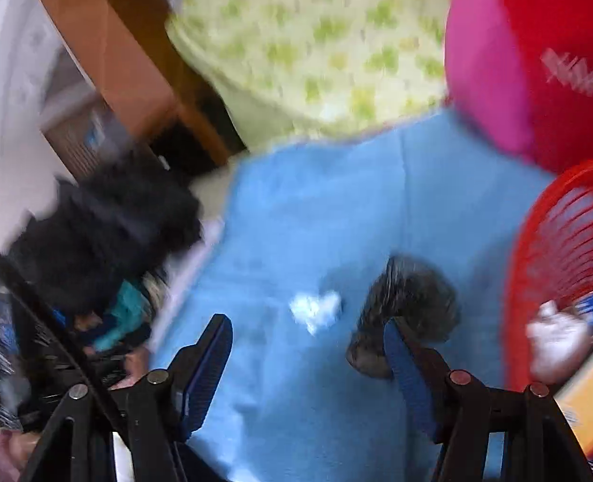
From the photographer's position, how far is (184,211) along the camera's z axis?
0.85m

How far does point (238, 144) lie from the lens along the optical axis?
3.910 ft

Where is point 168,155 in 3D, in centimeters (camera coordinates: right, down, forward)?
(-57.4, -38.2, 117.2)

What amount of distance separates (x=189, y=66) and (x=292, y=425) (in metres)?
1.30

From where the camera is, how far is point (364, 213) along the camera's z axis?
48.9cm

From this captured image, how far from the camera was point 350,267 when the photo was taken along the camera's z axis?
0.41 metres

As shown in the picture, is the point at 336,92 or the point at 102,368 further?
the point at 336,92

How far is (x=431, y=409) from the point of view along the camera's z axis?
0.210 feet

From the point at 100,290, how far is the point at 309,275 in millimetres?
593

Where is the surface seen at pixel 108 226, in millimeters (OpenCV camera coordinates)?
(-574, -43, 750)

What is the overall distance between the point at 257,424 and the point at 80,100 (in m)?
5.22

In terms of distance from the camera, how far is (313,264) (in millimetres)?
472

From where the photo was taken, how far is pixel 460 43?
15.38 inches

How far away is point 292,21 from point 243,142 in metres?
0.57

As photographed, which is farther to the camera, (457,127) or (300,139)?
(300,139)

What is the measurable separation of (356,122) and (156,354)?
2.709 feet

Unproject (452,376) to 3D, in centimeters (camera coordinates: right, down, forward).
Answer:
(4.7, 4.1, 7.2)

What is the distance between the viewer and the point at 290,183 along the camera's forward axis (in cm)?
73.6

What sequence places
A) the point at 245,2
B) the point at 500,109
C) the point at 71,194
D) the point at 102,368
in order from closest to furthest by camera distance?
the point at 102,368 < the point at 500,109 < the point at 71,194 < the point at 245,2

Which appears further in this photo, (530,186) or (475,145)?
(475,145)

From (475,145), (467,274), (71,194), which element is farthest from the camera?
(71,194)

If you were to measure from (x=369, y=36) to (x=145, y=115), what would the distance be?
3.071ft

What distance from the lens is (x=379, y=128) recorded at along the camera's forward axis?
76.8cm
